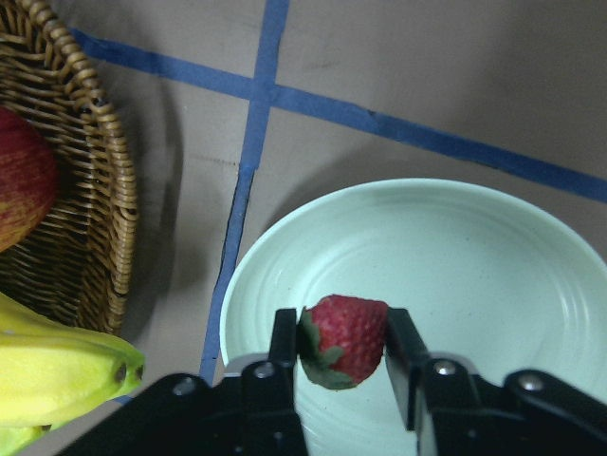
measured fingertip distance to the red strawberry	0.8 inches.
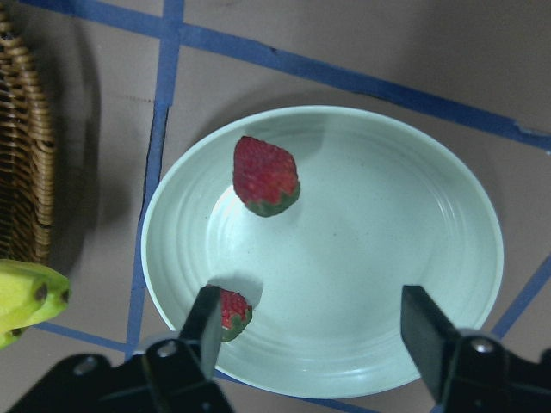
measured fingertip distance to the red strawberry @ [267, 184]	2.4 inches.
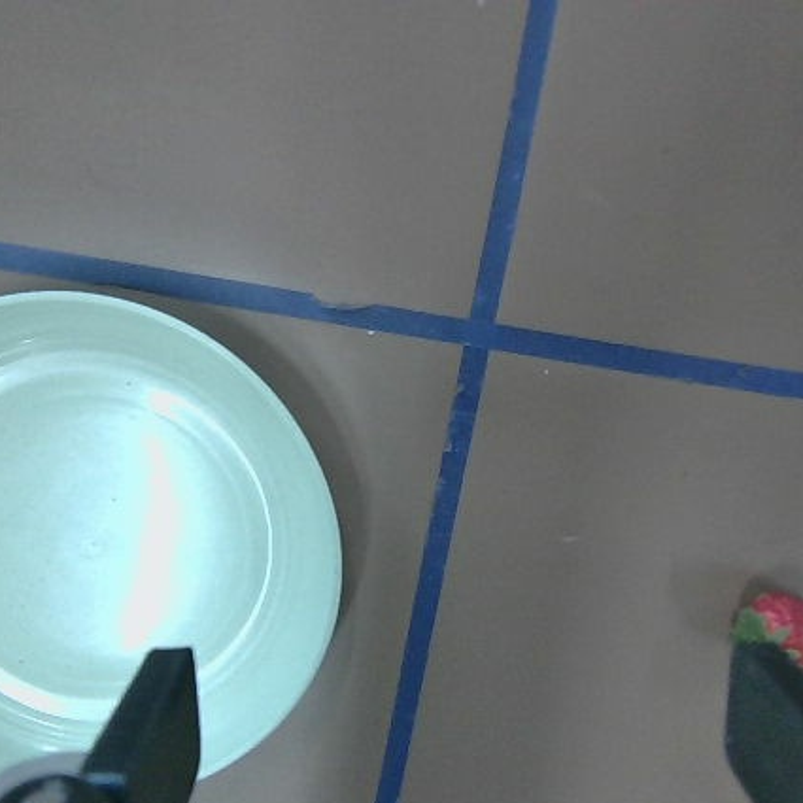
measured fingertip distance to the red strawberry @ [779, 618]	8.7 inches.
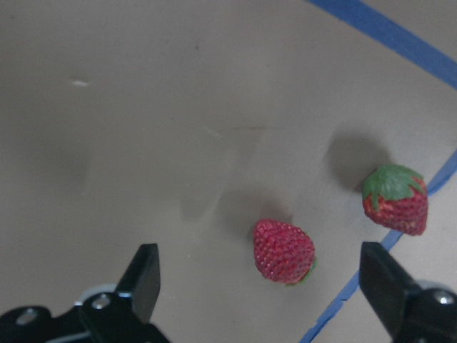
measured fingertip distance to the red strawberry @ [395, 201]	2.7 inches.
